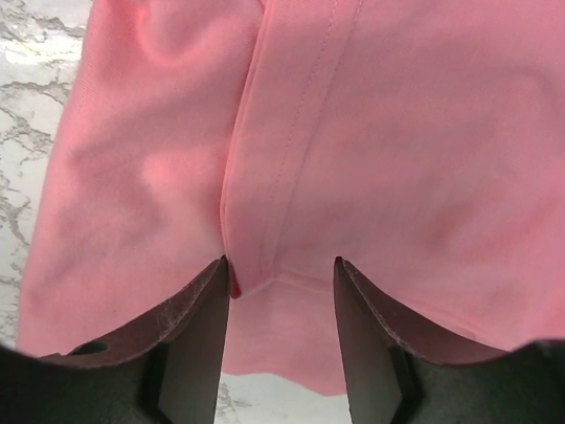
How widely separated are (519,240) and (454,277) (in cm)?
2.8

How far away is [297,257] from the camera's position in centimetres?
16.0

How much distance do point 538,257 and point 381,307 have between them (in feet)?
0.326

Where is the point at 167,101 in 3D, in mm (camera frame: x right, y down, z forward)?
(-33, -32, 117)

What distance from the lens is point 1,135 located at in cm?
12.8

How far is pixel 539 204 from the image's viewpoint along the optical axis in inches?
5.95

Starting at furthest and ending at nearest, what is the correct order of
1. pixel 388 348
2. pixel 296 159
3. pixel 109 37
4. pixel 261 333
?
pixel 261 333 > pixel 296 159 > pixel 109 37 > pixel 388 348

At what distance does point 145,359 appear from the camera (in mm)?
66

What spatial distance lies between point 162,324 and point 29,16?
9.2 cm

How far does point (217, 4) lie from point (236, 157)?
0.148ft

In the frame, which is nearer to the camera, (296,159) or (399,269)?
(296,159)

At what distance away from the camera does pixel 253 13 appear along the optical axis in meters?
0.107

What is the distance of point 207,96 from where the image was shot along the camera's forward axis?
0.120 m

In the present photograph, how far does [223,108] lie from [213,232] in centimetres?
4.7

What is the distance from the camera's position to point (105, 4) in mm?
105

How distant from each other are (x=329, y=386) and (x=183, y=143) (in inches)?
5.62

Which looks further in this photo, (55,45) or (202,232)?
(202,232)

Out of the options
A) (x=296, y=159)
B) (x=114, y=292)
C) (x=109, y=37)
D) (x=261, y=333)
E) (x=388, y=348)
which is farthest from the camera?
(x=261, y=333)

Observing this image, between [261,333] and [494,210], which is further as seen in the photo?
[261,333]

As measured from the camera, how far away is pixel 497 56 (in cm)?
12.2

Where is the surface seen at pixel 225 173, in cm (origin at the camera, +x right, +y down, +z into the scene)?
(-1.9, -1.3, 13.7)

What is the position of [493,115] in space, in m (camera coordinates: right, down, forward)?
(0.069, -0.031, 0.132)

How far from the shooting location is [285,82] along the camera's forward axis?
119 millimetres
